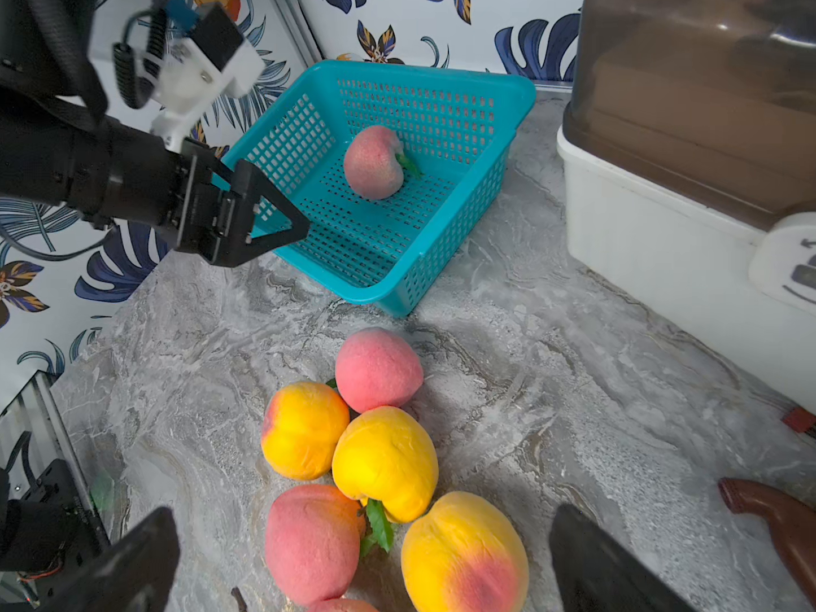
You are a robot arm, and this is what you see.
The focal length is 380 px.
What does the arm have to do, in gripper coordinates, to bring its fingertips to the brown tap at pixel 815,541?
right by 24.7 cm, down by 11.2 cm and forward by 7.5 cm
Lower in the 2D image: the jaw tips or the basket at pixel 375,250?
the jaw tips
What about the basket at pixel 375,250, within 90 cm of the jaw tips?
yes
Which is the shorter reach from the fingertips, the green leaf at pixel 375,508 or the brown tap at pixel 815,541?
the green leaf
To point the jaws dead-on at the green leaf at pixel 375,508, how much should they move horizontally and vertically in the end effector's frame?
right by 0.4 cm and down by 15.4 cm
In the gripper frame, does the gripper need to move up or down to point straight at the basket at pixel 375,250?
down
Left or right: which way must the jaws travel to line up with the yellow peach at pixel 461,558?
right
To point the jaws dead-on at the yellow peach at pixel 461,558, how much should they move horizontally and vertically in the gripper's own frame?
right by 5.5 cm and down by 13.7 cm
